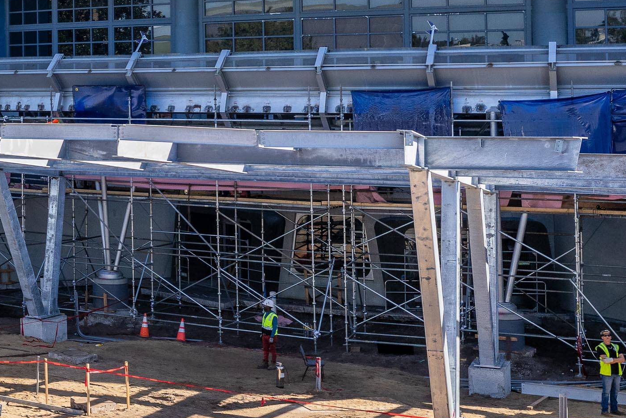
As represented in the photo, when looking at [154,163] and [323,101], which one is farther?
[323,101]

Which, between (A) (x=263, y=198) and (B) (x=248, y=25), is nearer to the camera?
(A) (x=263, y=198)

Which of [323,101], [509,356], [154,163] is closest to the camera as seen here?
[154,163]

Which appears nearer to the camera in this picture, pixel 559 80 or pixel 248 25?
pixel 559 80

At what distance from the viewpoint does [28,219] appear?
3055 cm

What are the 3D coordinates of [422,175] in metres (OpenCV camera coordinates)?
(1.42, -0.43, 12.98)

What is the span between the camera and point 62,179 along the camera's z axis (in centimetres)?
2263

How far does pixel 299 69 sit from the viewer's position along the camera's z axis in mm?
24902

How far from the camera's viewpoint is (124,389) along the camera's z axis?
60.4 feet

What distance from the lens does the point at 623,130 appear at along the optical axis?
21.3 metres

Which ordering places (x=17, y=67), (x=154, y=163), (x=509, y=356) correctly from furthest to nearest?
(x=17, y=67)
(x=509, y=356)
(x=154, y=163)

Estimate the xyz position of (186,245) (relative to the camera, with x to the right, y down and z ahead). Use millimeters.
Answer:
(-3689, 1059, 28759)

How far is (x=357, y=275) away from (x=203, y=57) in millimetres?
7377

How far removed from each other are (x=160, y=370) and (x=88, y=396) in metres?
3.80

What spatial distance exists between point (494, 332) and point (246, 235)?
11493mm

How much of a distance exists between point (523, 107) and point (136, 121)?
1082 cm

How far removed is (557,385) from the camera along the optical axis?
18729mm

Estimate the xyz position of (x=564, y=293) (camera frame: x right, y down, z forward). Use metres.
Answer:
(6.25, 2.10, 25.12)

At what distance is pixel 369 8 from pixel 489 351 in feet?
47.7

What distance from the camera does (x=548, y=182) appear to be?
1775 centimetres

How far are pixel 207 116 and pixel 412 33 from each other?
6813mm

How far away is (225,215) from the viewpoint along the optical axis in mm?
23857

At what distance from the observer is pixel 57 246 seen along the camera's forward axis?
22.7 metres
